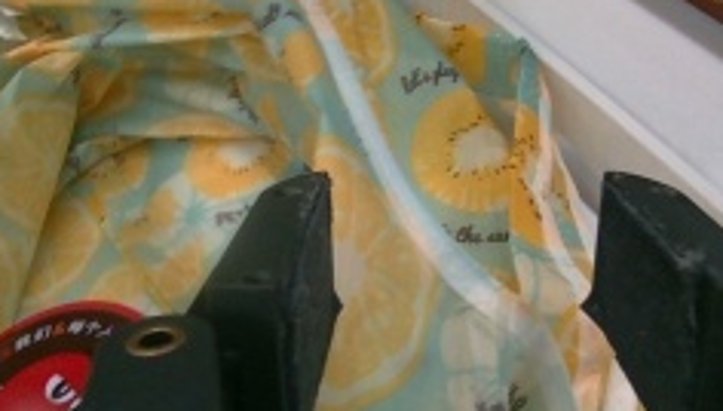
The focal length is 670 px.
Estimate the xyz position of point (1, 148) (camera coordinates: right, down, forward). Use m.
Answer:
(-0.124, -0.020, 0.243)

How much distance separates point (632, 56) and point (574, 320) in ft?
0.446

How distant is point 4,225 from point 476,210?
0.167m

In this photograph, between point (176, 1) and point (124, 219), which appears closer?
point (176, 1)

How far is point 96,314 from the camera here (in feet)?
0.524

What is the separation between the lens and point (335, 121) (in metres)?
0.144

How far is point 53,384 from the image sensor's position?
0.150 meters

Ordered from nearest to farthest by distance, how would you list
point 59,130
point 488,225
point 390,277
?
point 390,277 → point 488,225 → point 59,130

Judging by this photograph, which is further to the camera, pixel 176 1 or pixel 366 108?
pixel 176 1

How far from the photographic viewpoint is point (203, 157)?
0.909 ft

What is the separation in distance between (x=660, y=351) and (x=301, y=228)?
48 millimetres

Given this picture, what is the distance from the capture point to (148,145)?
289 mm

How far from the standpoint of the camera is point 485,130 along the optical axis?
209 millimetres

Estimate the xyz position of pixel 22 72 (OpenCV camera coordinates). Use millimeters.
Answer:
(-119, -47, 247)

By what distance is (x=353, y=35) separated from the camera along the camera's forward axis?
7.65 inches

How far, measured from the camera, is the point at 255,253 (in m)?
0.081

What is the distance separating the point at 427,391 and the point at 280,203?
0.064m

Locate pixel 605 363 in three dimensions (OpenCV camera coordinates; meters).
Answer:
(0.059, 0.038, 0.155)

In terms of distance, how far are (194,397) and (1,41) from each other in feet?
0.789

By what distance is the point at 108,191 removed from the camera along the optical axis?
27.7 centimetres

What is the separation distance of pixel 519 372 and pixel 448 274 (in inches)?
1.03

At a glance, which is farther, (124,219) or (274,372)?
(124,219)

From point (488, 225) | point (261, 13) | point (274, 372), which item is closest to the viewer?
point (274, 372)
